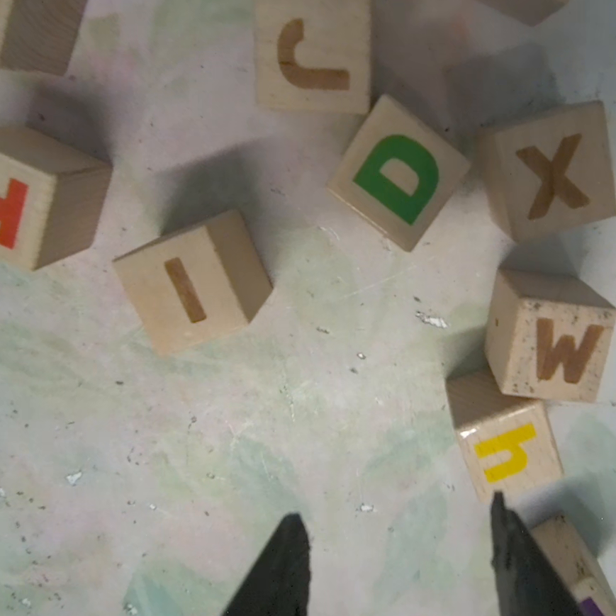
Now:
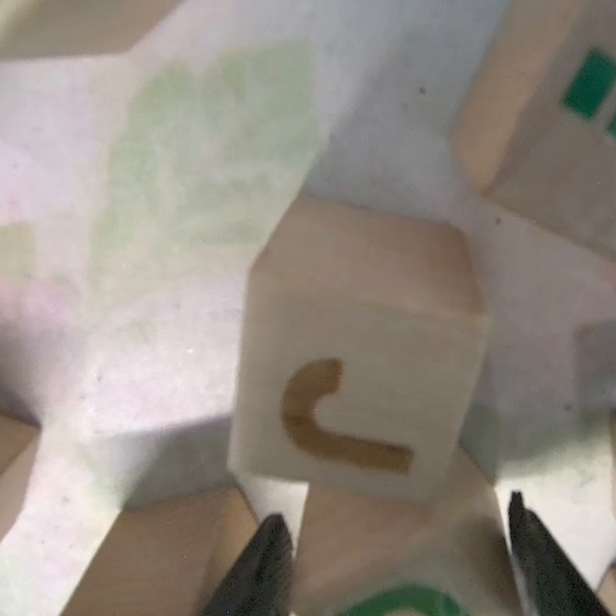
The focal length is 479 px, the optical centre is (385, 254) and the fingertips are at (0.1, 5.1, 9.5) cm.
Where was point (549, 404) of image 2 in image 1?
[436, 126]
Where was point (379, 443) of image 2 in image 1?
[331, 70]
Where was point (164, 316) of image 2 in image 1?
[193, 74]
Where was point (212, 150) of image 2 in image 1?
out of view
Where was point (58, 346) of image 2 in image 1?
[128, 101]
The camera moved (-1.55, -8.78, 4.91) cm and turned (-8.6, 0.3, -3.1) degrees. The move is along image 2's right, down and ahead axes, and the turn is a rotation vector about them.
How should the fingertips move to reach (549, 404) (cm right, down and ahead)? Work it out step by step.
Same point in image 1: (436, 126)
Lens distortion: small
With the camera's turn undone = (436, 126) rotated by (8.6, -0.3, 3.1) degrees = (445, 48)
Disparity in y = 48 - 404 = -356 px
Pixels from centre = 48 - 254 = -206 px
Depth = (focal length * move down - pixels from centre * move ahead) / disparity = (479 * (-8.78) - (-206) * 4.91) / (-356) = (-4205.62 - (-1011.46)) / (-356) = -3194.16 / (-356) = 9.0 cm
Right of the camera: about 3.1 cm
Down from the camera: about 2.6 cm
From the fingertips = (right, down, depth) - fingertips = (3.1, 2.6, 9.0) - (0.1, 5.1, 9.5) = (3.0, -2.5, -0.5) cm
Between the fingers? no
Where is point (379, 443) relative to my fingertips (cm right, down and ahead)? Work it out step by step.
Same point in image 1: (331, 70)
Lens distortion: small
With the camera's turn undone = (331, 70) rotated by (8.6, -0.3, 3.1) degrees = (337, -21)
Disparity in y = -21 - 443 = -464 px
Pixels from centre = -21 - 254 = -275 px
Depth = (focal length * move down - pixels from centre * move ahead) / disparity = (479 * (-8.78) - (-275) * 4.91) / (-464) = (-4205.62 - (-1350.25)) / (-464) = -2855.37 / (-464) = 6.2 cm
Right of the camera = (x - centre x) * depth / focal length = (379 - 385) * 6.2 / 479 = -0.1 cm
Down from the camera = (y - centre y) * depth / focal length = (443 - 254) * 6.2 / 479 = 2.4 cm
From the fingertips = (right, down, depth) - fingertips = (-0.1, 2.4, 6.2) - (0.1, 5.1, 9.5) = (-0.2, -2.7, -3.3) cm
Between the fingers? no
